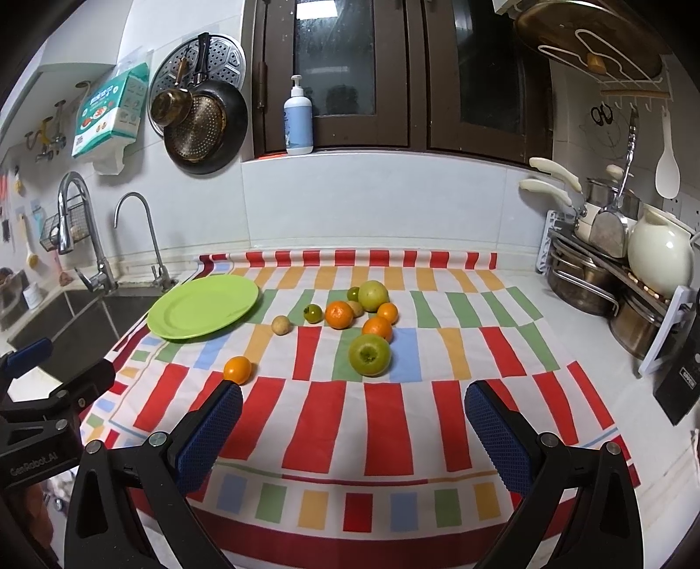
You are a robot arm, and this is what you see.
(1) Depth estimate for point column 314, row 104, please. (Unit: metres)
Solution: 0.499
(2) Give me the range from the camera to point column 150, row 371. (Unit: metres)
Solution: 0.299
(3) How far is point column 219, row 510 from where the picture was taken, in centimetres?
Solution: 16.0
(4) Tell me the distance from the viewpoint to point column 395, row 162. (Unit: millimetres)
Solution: 497
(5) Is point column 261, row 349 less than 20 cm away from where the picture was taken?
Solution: No
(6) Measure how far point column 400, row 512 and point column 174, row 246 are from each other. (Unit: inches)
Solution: 29.7
